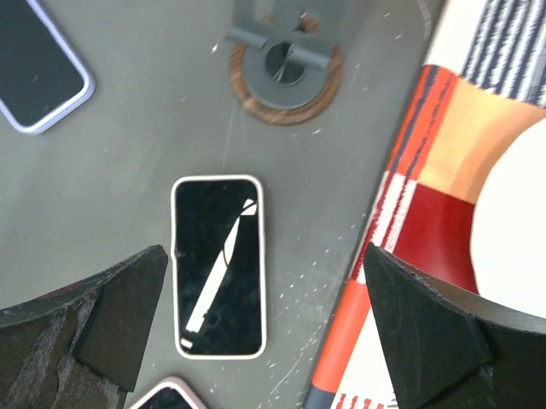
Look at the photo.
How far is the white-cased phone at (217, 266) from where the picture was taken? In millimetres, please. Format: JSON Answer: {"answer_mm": 274}
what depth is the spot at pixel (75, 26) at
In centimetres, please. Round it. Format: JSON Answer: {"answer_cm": 29}
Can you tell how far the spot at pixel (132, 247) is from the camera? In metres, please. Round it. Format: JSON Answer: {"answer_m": 0.29}
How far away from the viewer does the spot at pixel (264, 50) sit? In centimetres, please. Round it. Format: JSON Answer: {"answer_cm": 27}
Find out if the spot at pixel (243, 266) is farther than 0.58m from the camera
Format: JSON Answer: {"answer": false}
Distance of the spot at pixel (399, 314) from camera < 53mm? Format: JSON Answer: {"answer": false}
